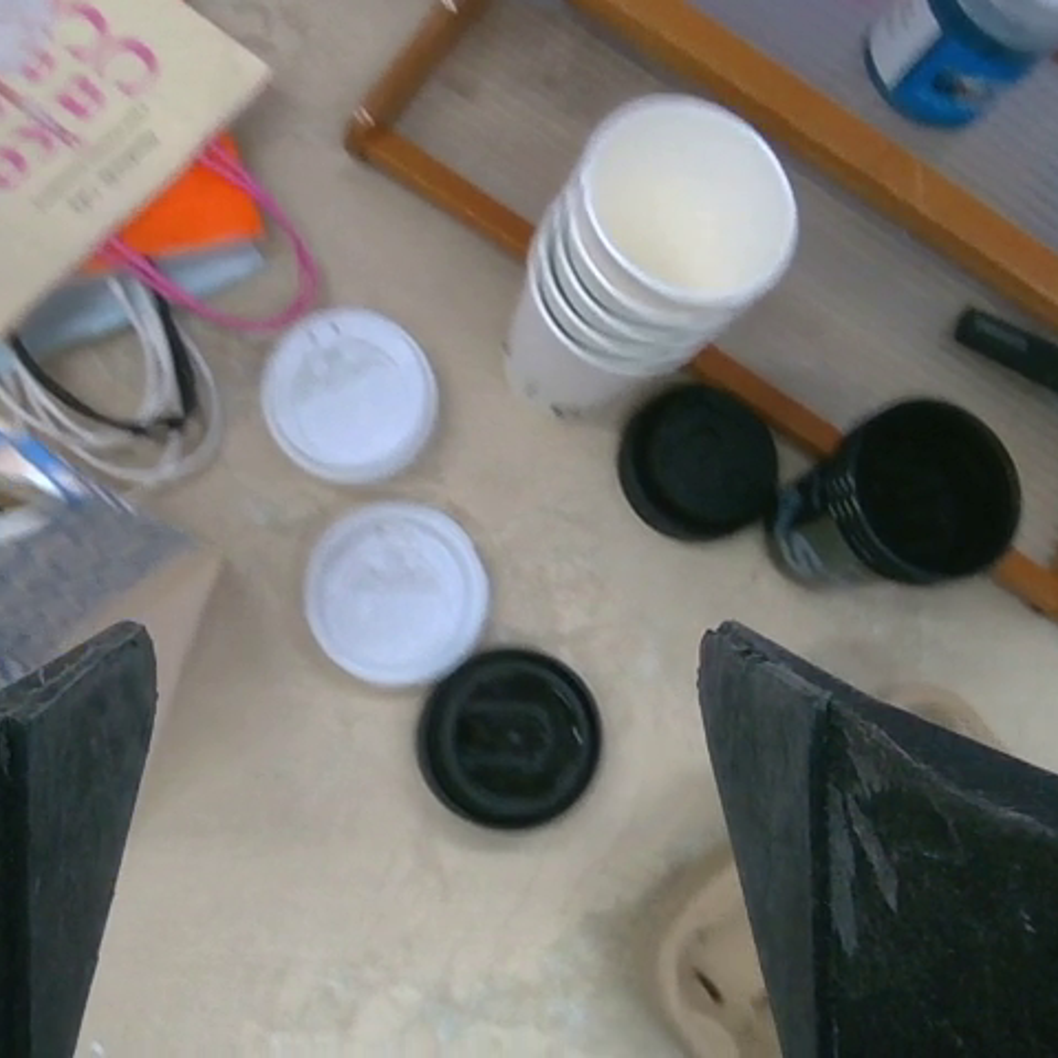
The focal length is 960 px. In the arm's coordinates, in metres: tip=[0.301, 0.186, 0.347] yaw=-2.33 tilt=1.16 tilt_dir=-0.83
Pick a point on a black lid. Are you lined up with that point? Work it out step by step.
Black lid: at (512, 721)
Where the gripper would land if lowered straight down: (330, 749)
Offset right in the picture ≈ 0.084 m
Offset up in the picture ≈ 0.011 m
Picture right, in the arm's axes = (cos(yaw), sin(yaw)) = (cos(-2.33), sin(-2.33)) = (-0.688, -0.725)
Picture up, in the arm's axes = (-sin(yaw), cos(yaw)) = (0.725, -0.688)
Move = offset right · picture right + offset up · picture up = 0.084 · (-0.688, -0.725) + 0.011 · (0.725, -0.688) = (-0.050, -0.068) m
New position = tip + move = (0.301, 0.186) + (-0.050, -0.068) = (0.251, 0.118) m
Distance to move = √((-0.050)² + (-0.068)²) = 0.084 m
Lined up (within 0.02 m)? 0.084 ≥ 0.02, so no
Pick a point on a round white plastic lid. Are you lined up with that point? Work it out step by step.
Round white plastic lid: at (395, 589)
Where the gripper would land if lowered straight down: (330, 749)
Offset right in the picture ≈ 0.031 m
Offset up in the picture ≈ 0.079 m
Picture right, in the arm's axes = (cos(yaw), sin(yaw)) = (cos(-2.33), sin(-2.33)) = (-0.688, -0.725)
Picture up, in the arm's axes = (-sin(yaw), cos(yaw)) = (0.725, -0.688)
Move = offset right · picture right + offset up · picture up = 0.031 · (-0.688, -0.725) + 0.079 · (0.725, -0.688) = (0.036, -0.077) m
New position = tip + move = (0.301, 0.186) + (0.036, -0.077) = (0.337, 0.109) m
Distance to move = √(0.036² + (-0.077)²) = 0.085 m
Lined up (within 0.02 m)? 0.085 ≥ 0.02, so no
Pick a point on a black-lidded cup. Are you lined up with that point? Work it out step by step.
Black-lidded cup: at (902, 512)
Where the gripper would land if lowered straight down: (330, 749)
Offset right in the picture ≈ 0.285 m
Offset up in the picture ≈ 0.116 m
Picture right, in the arm's axes = (cos(yaw), sin(yaw)) = (cos(-2.33), sin(-2.33)) = (-0.688, -0.725)
Picture up, in the arm's axes = (-sin(yaw), cos(yaw)) = (0.725, -0.688)
Move = offset right · picture right + offset up · picture up = 0.285 · (-0.688, -0.725) + 0.116 · (0.725, -0.688) = (-0.112, -0.286) m
New position = tip + move = (0.301, 0.186) + (-0.112, -0.286) = (0.189, -0.100) m
Distance to move = √((-0.112)² + (-0.286)²) = 0.307 m
Lined up (within 0.02 m)? 0.307 ≥ 0.02, so no
